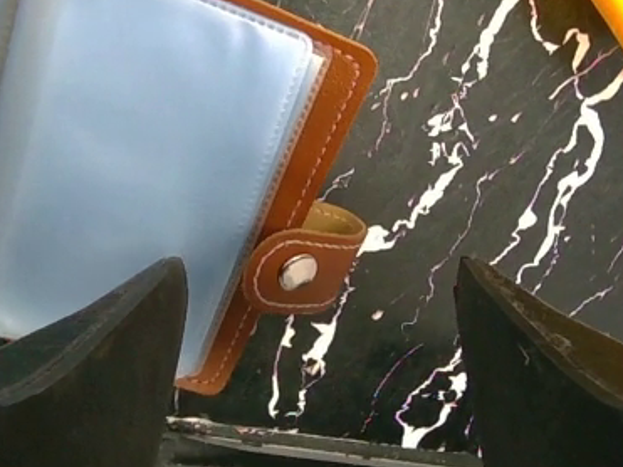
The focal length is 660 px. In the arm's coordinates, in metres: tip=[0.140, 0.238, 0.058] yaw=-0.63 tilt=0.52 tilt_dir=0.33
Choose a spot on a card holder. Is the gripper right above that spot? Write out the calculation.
Card holder: at (36, 111)
Where the gripper would land: (317, 272)
Gap right in the image: about -0.055 m
Gap up in the image: about 0.035 m
Image right, in the arm's axes = (cos(yaw), sin(yaw)) = (cos(-0.63), sin(-0.63)) = (0.808, -0.589)
Image up, in the arm's axes = (-sin(yaw), cos(yaw)) = (0.589, 0.808)
Move = gap right * image right + gap up * image up = -0.055 * (0.808, -0.589) + 0.035 * (0.589, 0.808) = (-0.024, 0.061) m
Goal = tip + move = (0.140, 0.238) + (-0.024, 0.061) = (0.116, 0.299) m
Distance to move = sqrt((-0.024)^2 + 0.061^2) = 0.066 m
Lined up (within 0.02 m)? 0.066 >= 0.02, so no
